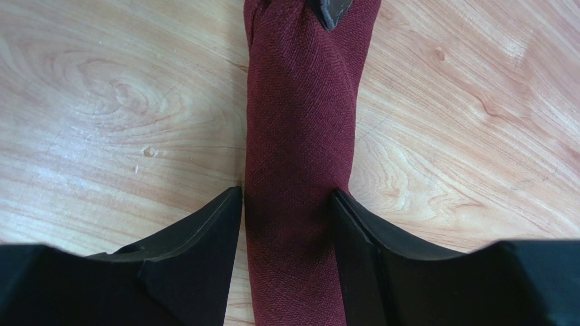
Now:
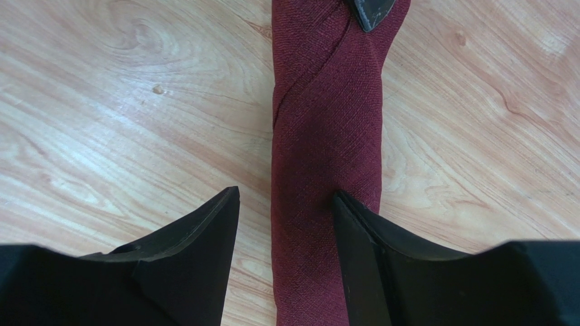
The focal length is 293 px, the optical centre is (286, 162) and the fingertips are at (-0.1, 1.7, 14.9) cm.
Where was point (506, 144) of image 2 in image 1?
[490, 144]
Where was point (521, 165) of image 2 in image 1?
[504, 161]
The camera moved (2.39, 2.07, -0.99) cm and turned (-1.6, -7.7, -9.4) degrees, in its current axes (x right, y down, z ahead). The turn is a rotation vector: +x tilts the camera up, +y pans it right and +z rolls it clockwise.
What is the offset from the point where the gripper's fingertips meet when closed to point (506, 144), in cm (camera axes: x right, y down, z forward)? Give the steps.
Match in image 1: (490, 144)
Lens distortion: small
With the camera's turn undone = (490, 144) rotated by (1.6, 7.7, 9.4) degrees = (556, 174)
Parallax in x = 556 - 506 = 50 px
Pixels from centre = 556 - 286 = 270 px
Depth = (focal length * move right - pixels from centre * move ahead) / parallax = (293 * 2.39 - 270 * (-0.99)) / 50 = (700.27 - (-267.3)) / 50 = 967.57 / 50 = 19.4 cm
Right of the camera ~ 14.8 cm
Down from the camera ~ -1.2 cm
From the fingertips = (right, down, depth) - fingertips = (14.8, -1.2, 19.4) - (-0.1, 1.7, 14.9) = (14.9, -2.9, 4.5) cm
Between the fingers? no
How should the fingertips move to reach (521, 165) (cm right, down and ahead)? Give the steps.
Match in image 1: (504, 161)
Lens distortion: small
With the camera's turn undone = (504, 161) rotated by (1.6, 7.7, 9.4) degrees = (569, 196)
Parallax in x = 569 - 521 = 48 px
Pixels from centre = 569 - 286 = 283 px
Depth = (focal length * move right - pixels from centre * move ahead) / parallax = (293 * 2.39 - 283 * (-0.99)) / 48 = (700.27 - (-280.17)) / 48 = 980.44 / 48 = 20.4 cm
Right of the camera ~ 16.6 cm
Down from the camera ~ 0.2 cm
From the fingertips = (right, down, depth) - fingertips = (16.6, 0.2, 20.4) - (-0.1, 1.7, 14.9) = (16.7, -1.5, 5.5) cm
Between the fingers? no
